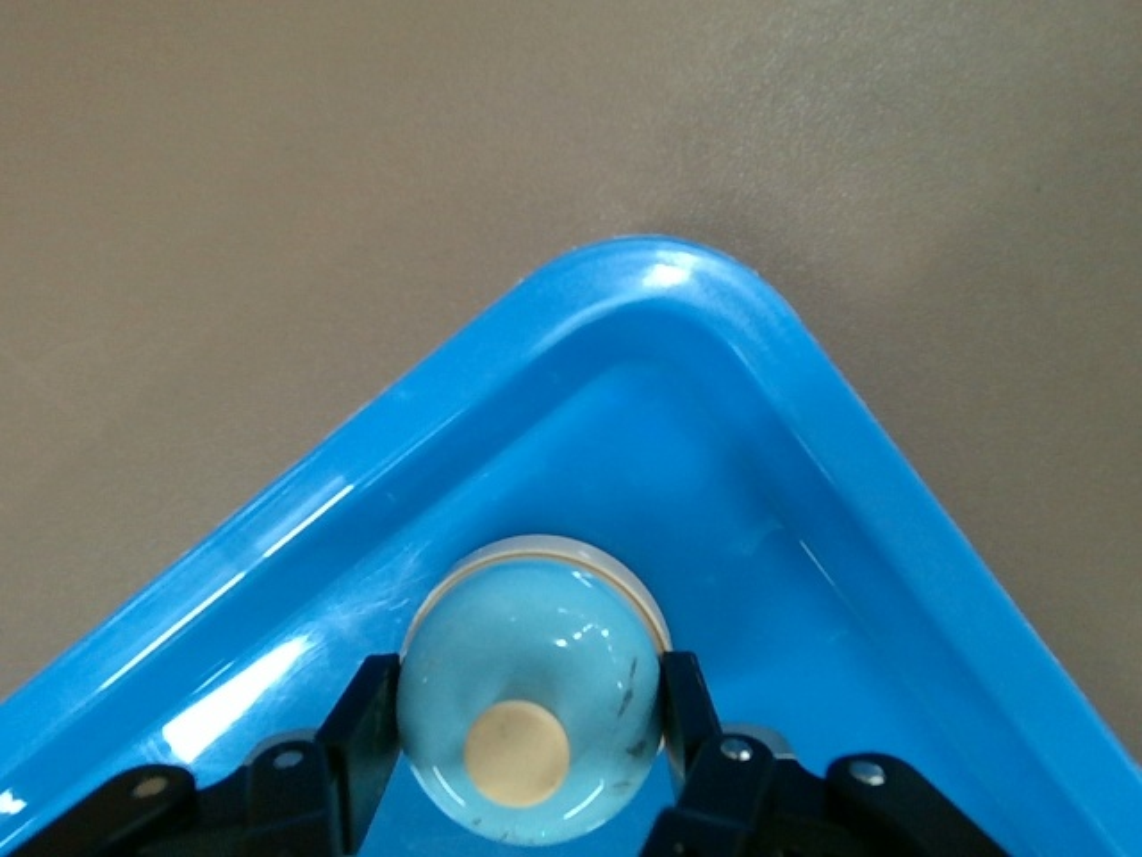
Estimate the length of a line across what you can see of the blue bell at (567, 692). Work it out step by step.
True size ≈ 5.1 cm
Edge pixels: (403, 680), (657, 699)
Apparent size = √((657 - 403)² + (699 - 680)²) = 255 px
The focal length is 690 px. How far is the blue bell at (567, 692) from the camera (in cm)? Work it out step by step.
Depth = focal length · true size / apparent size = 690 · 5.1 / 255 = 13.8 cm
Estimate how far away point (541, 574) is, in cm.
14.2
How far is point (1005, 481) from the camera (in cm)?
16.4
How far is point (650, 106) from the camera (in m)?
0.164
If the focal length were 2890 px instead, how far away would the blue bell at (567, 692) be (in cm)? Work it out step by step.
Depth = focal length · true size / apparent size = 2890 · 5.1 / 255 = 57.8 cm
